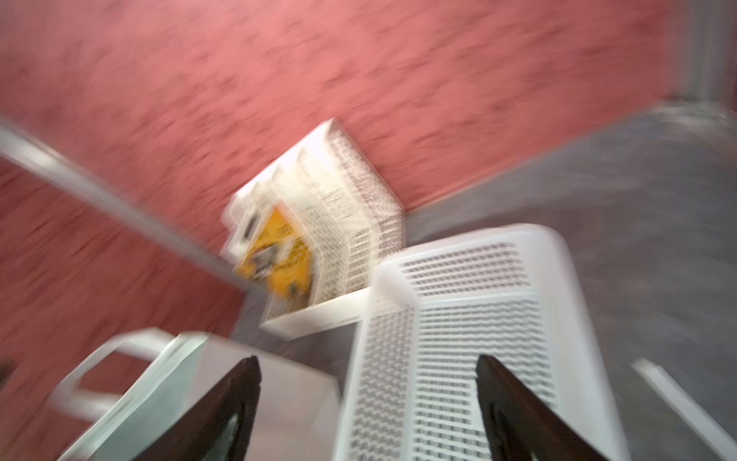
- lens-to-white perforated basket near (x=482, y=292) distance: 40 centimetres
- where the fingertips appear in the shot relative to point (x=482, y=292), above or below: below
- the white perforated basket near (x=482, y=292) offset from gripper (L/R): 18 centimetres to the right
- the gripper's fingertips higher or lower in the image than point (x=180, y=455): higher
